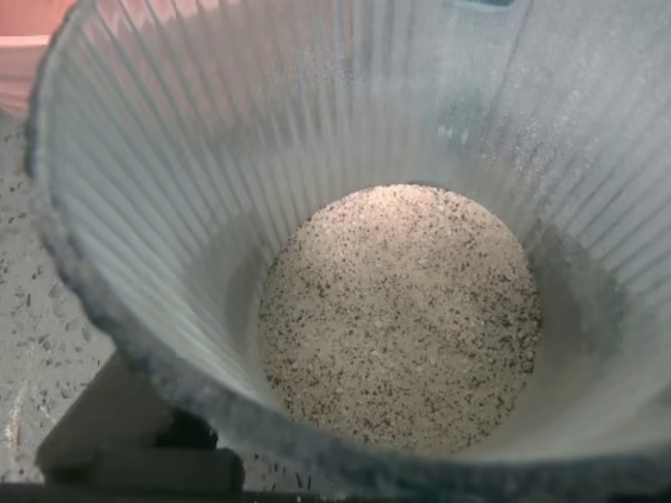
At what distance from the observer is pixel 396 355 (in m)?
0.136

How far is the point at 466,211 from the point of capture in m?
0.156

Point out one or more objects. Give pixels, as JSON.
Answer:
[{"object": "cup", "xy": [188, 182]}]

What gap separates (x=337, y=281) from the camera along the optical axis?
14.6 centimetres

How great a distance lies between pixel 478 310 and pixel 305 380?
5.8 cm

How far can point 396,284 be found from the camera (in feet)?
0.476

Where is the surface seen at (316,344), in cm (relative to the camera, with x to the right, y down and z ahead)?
(-0.6, 2.8, 13.8)

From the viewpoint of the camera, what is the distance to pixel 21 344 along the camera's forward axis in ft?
0.481

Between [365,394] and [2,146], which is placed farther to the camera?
[2,146]

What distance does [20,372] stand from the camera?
5.58 inches

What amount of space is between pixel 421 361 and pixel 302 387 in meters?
0.036

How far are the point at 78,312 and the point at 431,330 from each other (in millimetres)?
115

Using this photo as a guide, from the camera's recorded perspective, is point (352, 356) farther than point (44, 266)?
No

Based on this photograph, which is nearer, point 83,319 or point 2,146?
point 83,319

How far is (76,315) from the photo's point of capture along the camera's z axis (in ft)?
0.495

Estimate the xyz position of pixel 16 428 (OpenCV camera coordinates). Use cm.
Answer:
(-9.3, 5.1, 13.3)

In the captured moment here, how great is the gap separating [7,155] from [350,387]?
0.168 m

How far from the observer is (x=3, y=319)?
0.151 meters
